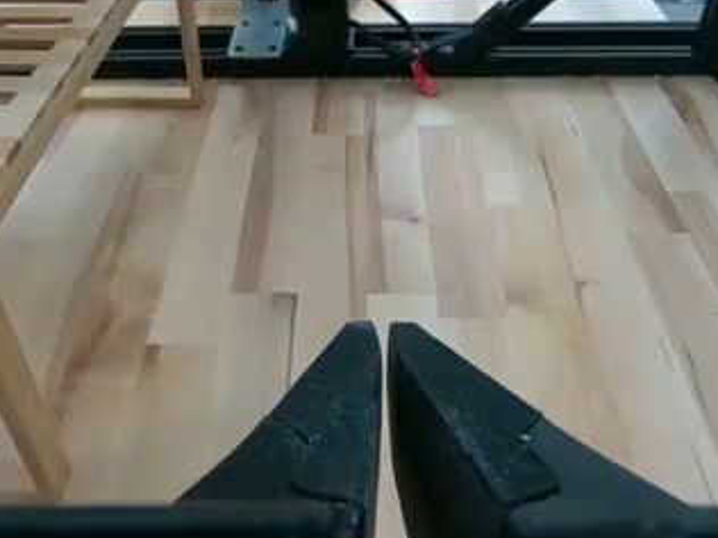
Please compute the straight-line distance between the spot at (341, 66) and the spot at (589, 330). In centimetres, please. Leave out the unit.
34.4
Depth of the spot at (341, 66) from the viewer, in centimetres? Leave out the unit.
66.5
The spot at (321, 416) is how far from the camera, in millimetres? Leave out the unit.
75
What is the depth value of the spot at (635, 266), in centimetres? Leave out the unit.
49.2
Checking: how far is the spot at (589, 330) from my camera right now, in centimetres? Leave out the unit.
45.1
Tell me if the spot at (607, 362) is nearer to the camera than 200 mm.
No.
